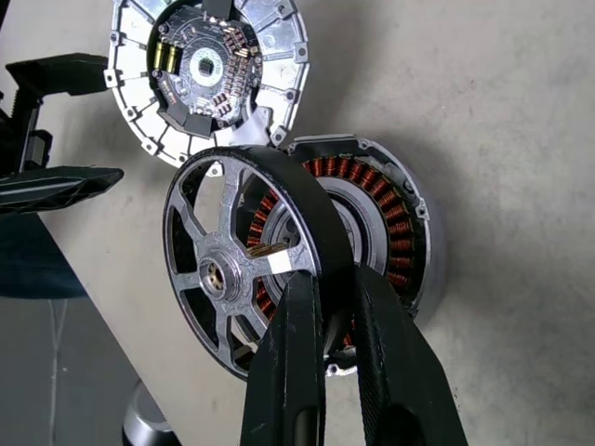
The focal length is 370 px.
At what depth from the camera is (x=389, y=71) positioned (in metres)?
0.155

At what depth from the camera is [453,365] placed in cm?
12.9

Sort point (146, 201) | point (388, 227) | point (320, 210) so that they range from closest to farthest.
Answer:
point (320, 210) → point (388, 227) → point (146, 201)

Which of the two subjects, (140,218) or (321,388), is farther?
(140,218)

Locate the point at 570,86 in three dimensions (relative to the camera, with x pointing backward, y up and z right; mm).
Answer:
(-118, 44, 90)

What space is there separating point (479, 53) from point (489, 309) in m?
0.093

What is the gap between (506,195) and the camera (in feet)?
0.410

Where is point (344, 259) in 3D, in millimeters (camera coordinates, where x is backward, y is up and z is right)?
(-95, -10, 13)

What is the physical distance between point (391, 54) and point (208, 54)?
0.077 meters

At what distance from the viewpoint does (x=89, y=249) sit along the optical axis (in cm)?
30.0

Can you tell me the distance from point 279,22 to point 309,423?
136 millimetres

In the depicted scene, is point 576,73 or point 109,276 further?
point 109,276

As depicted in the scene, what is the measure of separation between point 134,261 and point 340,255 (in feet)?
0.694

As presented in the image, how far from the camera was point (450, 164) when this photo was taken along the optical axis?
137 millimetres

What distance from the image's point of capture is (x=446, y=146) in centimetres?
13.8

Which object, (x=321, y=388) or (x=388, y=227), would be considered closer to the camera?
(x=321, y=388)

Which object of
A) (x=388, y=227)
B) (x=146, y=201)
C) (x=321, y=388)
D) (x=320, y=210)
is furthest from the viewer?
(x=146, y=201)

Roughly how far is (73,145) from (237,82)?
10.02 inches

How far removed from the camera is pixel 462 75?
0.138 meters

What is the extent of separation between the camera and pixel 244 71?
0.150m

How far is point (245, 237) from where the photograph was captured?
0.121 metres

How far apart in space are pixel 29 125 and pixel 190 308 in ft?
0.557

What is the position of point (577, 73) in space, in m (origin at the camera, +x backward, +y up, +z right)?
(-0.117, 0.048, 0.092)
